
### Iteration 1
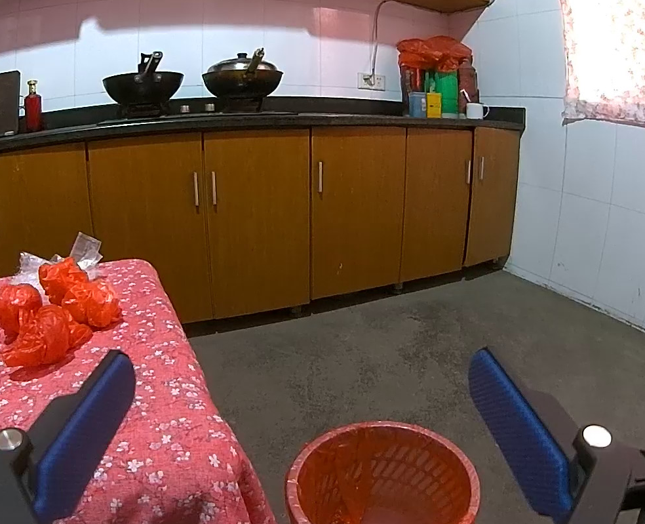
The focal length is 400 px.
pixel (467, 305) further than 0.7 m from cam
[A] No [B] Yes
B
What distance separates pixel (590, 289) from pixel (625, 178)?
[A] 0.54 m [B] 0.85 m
A
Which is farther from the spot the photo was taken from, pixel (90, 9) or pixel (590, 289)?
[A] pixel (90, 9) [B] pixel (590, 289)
B
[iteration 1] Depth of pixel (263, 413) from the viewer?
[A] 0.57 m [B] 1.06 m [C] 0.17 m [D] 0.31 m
B
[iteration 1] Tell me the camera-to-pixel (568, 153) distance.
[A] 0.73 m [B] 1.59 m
B

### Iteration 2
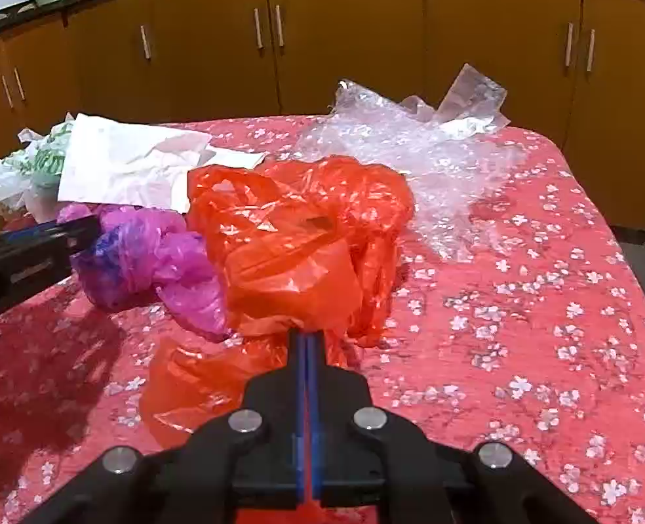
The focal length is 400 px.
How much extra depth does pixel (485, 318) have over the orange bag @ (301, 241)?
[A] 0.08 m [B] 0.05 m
A
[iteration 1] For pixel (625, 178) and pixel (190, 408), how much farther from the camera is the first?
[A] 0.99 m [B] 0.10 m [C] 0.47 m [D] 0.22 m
A
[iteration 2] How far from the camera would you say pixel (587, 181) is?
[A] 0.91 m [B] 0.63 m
A
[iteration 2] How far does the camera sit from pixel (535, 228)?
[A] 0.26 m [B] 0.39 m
A
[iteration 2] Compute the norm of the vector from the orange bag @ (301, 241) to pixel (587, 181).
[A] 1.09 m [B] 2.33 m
A
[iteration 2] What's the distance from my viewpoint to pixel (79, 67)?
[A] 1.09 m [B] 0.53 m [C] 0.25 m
A
